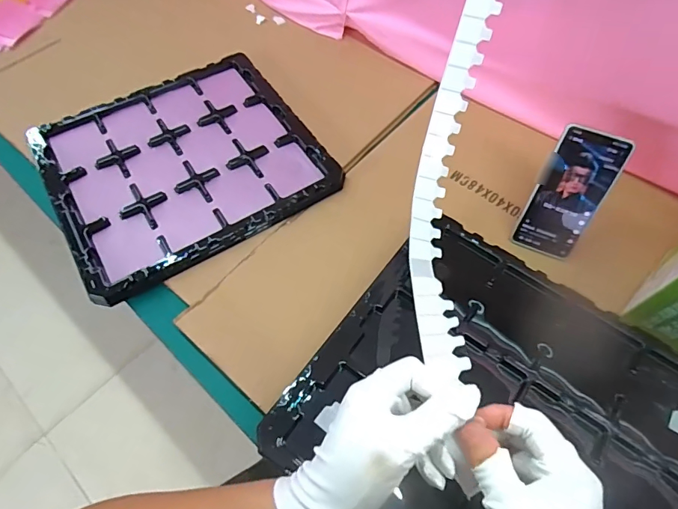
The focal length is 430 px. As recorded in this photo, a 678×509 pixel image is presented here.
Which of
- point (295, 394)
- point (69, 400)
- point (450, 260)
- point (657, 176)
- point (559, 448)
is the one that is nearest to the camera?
point (559, 448)

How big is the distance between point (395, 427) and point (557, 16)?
0.622 m

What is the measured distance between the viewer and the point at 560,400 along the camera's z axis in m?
0.448

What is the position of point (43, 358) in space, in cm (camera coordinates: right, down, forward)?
(-92.5, 32.4, 134.2)

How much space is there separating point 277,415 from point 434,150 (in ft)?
0.968

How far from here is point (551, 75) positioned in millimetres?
661

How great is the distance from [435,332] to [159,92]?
0.634 metres

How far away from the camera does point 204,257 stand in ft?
1.899

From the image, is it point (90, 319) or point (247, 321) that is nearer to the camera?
point (247, 321)

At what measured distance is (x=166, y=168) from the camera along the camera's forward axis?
63.5cm

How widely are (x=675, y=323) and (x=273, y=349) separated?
461 millimetres

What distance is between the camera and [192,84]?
2.419ft

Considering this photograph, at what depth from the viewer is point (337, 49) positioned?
2.638ft

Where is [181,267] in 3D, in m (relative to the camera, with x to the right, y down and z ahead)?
(-0.209, 0.017, 0.570)

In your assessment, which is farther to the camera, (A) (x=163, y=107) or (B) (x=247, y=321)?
(A) (x=163, y=107)

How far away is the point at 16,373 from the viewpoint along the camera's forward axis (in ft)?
4.236

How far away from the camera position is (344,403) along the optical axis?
0.309 meters

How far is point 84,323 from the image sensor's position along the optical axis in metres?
1.414

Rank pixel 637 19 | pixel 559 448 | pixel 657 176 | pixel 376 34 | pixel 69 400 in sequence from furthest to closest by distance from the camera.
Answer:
pixel 69 400 > pixel 376 34 > pixel 657 176 > pixel 637 19 > pixel 559 448

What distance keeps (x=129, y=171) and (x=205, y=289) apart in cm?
23.4

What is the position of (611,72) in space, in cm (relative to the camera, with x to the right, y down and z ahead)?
(39.7, -26.6, 64.0)

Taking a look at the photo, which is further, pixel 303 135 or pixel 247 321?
pixel 303 135

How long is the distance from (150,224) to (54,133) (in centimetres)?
24.5
